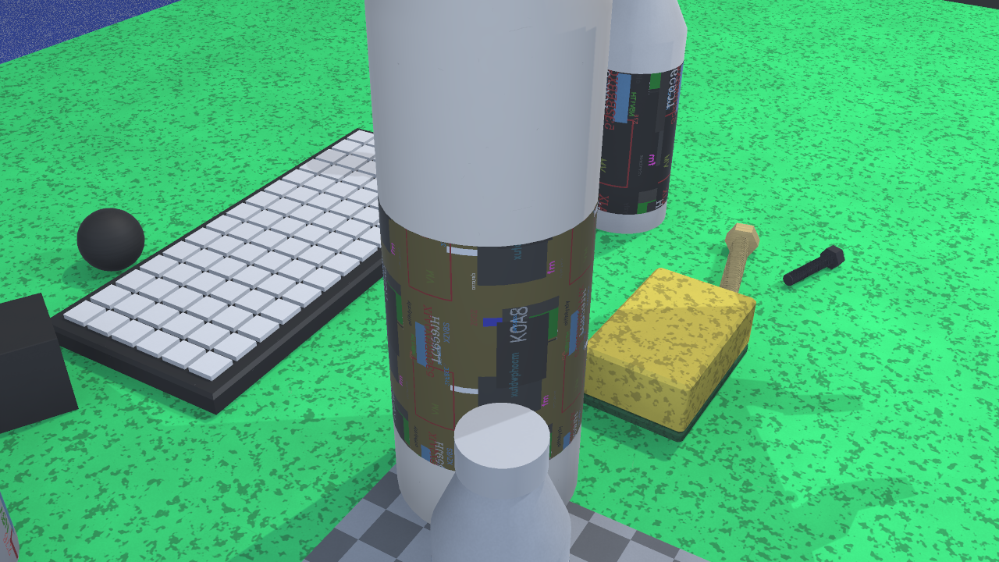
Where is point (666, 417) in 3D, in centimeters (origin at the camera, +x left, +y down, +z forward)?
(-8.4, 6.9, 49.0)

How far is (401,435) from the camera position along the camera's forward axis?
436mm

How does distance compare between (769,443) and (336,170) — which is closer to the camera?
(769,443)

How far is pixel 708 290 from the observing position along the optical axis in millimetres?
543

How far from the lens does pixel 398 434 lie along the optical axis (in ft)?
1.447

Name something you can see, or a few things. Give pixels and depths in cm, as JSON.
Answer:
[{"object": "sponge", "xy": [667, 352], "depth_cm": 49.7}]

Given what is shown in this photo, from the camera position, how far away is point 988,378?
1.768ft

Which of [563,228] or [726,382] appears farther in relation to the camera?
[726,382]

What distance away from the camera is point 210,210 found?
2.252ft

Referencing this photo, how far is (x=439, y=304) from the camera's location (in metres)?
0.374

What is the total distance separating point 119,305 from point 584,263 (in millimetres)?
308

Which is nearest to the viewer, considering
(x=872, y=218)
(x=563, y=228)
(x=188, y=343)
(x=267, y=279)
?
(x=563, y=228)

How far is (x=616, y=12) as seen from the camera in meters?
0.593

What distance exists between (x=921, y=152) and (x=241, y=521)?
595mm

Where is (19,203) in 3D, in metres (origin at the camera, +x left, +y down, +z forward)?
(0.340, -0.055, 0.692)

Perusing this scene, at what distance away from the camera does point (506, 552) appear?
30.6 centimetres

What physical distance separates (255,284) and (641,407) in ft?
0.791

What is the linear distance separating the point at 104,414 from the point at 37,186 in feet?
0.921
